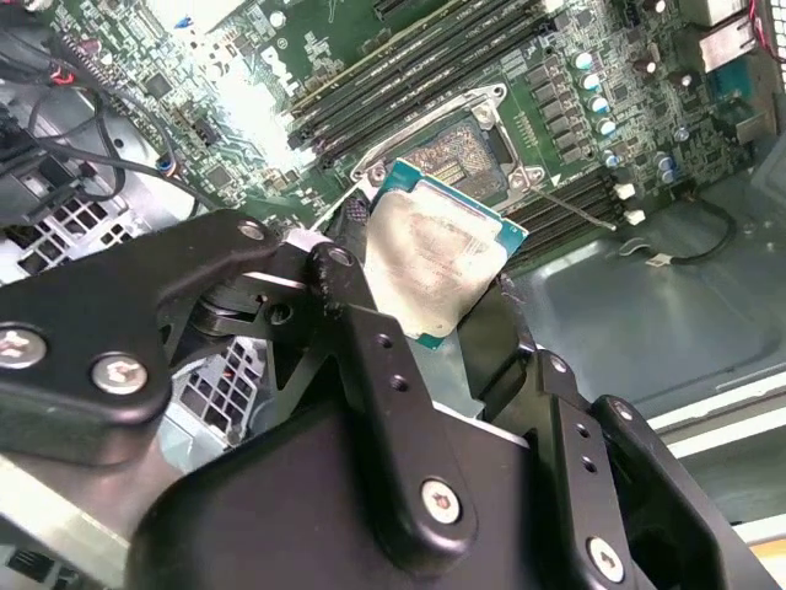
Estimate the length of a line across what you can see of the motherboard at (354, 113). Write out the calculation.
Real size ≈ 32.2 cm
Endpoints: (155, 113), (717, 113)
Apparent size = 717 − 155 = 562 px
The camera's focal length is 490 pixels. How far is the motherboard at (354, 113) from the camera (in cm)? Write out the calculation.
Depth = focal length × real size ÷ apparent size = 490 × 32.2 ÷ 562 = 28.1 cm
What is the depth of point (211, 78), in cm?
26.9
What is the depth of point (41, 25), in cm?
25.5
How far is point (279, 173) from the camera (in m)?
0.300
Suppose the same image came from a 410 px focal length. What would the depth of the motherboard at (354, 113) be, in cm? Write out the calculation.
Depth = focal length × real size ÷ apparent size = 410 × 32.2 ÷ 562 = 23.5 cm
